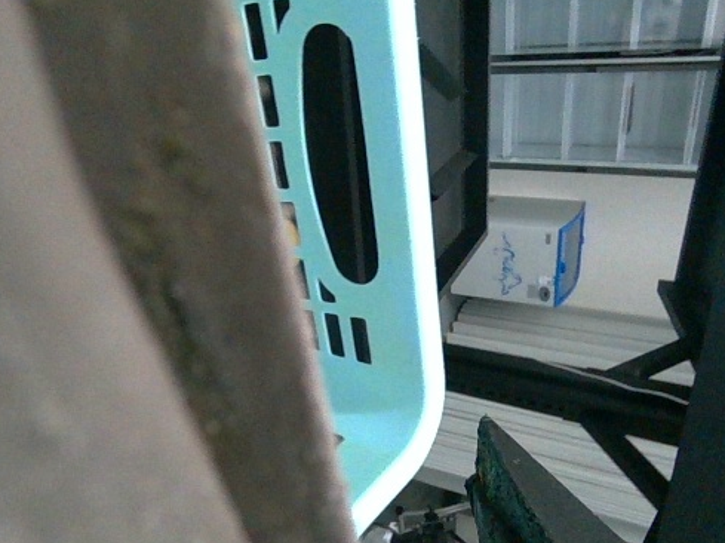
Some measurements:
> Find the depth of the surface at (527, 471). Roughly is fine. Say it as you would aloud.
Eight centimetres
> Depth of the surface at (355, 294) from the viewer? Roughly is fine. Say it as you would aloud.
Twenty-seven centimetres
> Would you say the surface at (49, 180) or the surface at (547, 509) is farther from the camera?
The surface at (49, 180)
